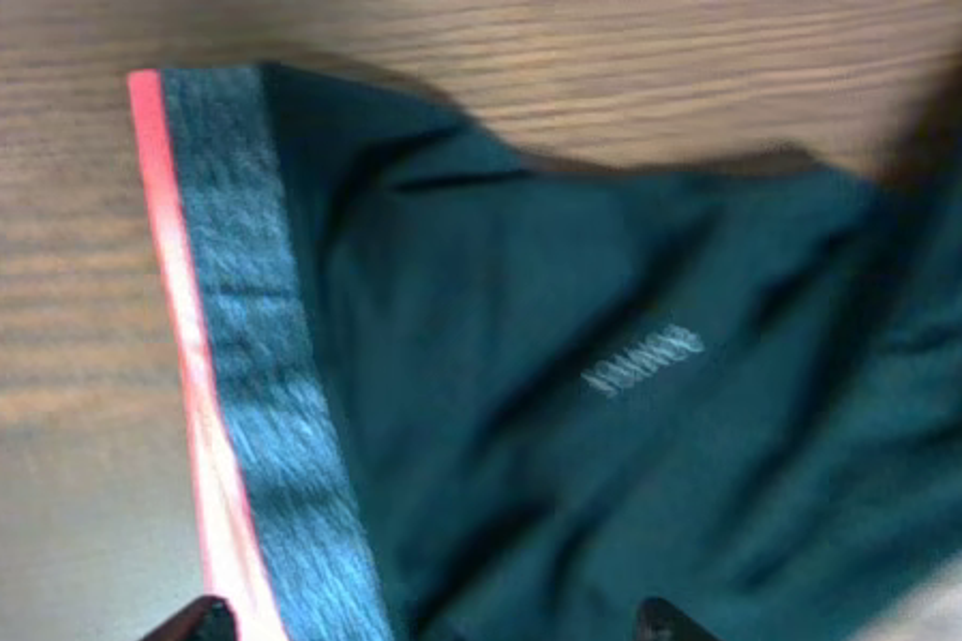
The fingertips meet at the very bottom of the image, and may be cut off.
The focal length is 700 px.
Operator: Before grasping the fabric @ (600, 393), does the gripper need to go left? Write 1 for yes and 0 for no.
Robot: 0
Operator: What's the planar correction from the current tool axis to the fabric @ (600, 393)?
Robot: The alignment correction needed for the fabric @ (600, 393) in gripper coordinates is 7.5 cm to the right and 5.8 cm down.
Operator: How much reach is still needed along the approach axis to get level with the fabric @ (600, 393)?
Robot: Moving straight along its axis, the tool tip reaches the level of the fabric @ (600, 393) after 18.9 cm.
